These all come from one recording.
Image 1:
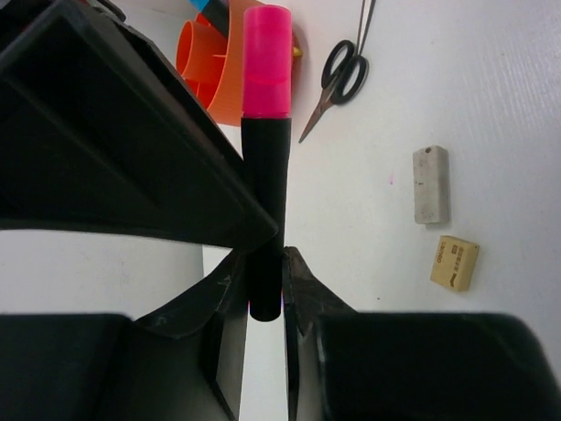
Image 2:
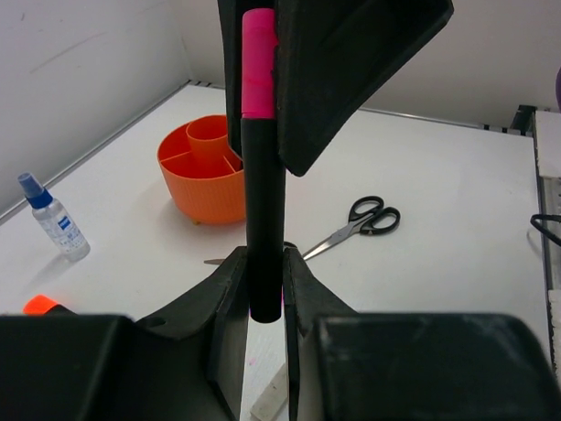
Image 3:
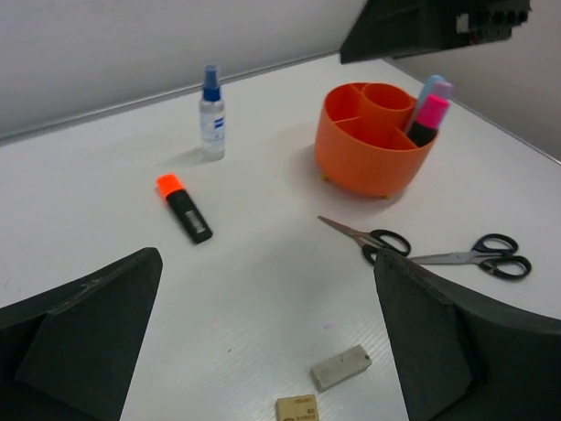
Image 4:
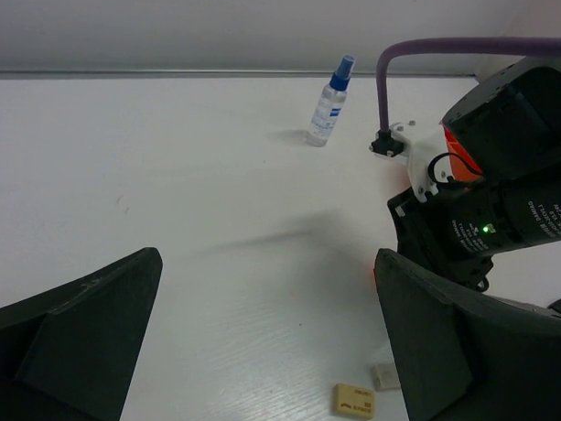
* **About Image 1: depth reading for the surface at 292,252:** 5 in
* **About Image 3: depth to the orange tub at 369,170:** 17 in
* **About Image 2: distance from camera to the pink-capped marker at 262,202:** 5 in
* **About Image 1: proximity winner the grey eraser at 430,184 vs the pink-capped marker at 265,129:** the pink-capped marker
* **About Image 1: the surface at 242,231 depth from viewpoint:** 4 in
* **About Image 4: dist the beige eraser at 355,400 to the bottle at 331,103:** 13 in
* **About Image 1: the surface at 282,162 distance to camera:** 4 in
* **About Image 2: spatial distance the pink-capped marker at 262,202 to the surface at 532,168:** 22 in
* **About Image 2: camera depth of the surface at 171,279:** 17 in
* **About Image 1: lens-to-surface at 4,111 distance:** 4 in
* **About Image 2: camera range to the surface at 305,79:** 4 in
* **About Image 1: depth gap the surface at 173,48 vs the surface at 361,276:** 20 in
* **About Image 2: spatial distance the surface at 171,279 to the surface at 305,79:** 15 in
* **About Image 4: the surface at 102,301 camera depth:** 4 in
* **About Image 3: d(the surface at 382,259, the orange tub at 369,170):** 12 in
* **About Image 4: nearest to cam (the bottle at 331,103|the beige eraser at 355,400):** the beige eraser
